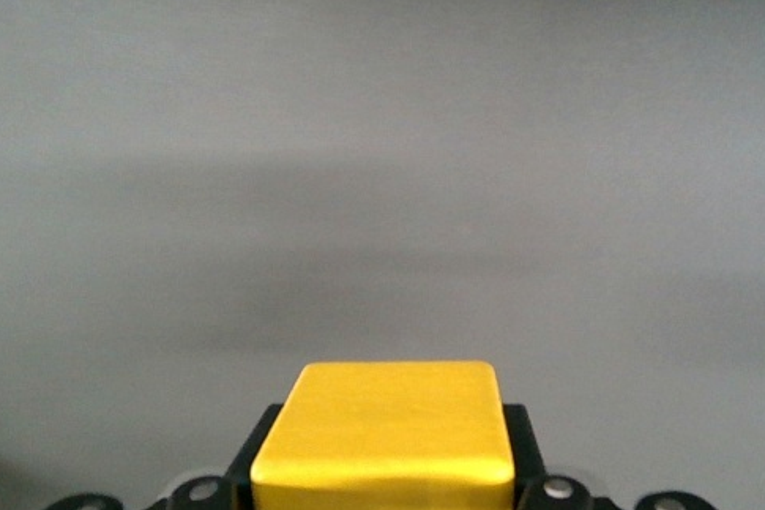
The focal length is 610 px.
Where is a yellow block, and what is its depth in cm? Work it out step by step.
Position in the image: (382, 471)
Opposite edges: (253, 483), (513, 483)
Size in the image = 513 - 253 = 260 px
True size ≈ 4.7 cm
Depth = focal length × true size / size in the image = 610 × 4.7 / 260 = 11.0 cm
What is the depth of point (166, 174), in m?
0.372
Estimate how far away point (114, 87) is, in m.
0.360
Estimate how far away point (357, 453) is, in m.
0.112
